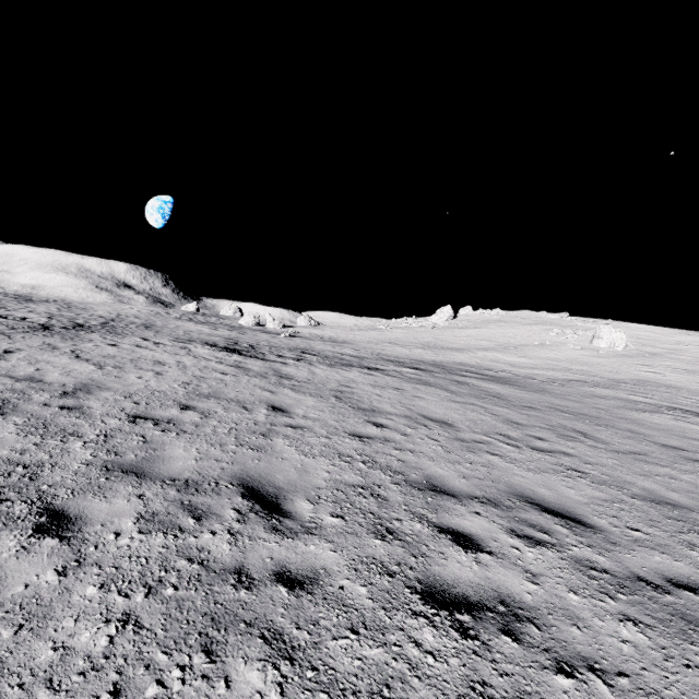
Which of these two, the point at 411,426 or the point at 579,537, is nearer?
the point at 579,537

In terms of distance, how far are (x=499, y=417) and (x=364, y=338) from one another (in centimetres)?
3329

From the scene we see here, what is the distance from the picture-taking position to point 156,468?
4.60 m

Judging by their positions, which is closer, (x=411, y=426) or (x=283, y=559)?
(x=283, y=559)

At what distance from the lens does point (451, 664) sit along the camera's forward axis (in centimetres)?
244

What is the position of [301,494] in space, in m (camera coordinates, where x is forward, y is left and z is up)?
(4.46, 0.61, -1.85)

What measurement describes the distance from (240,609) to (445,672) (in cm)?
151

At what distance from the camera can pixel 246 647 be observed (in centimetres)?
235

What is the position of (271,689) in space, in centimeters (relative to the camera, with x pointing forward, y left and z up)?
(210, 47, -205)

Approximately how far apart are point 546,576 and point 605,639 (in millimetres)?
699

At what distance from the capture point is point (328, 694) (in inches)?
83.7

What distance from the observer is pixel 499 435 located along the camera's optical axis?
852cm

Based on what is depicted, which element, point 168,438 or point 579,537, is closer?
point 579,537

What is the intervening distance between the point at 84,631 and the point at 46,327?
20480mm

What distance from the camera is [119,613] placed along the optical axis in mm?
2451

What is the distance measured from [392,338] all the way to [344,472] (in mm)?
38563

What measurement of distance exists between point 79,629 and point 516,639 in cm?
313

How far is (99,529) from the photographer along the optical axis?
3.28 m

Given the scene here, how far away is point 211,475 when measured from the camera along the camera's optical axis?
15.1 ft

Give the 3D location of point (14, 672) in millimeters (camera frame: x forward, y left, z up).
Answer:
(1990, 1906, -1838)

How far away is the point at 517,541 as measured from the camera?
4082 millimetres

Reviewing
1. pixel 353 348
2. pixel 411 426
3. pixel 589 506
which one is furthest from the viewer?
pixel 353 348

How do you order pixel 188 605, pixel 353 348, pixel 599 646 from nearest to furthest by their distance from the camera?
pixel 188 605, pixel 599 646, pixel 353 348
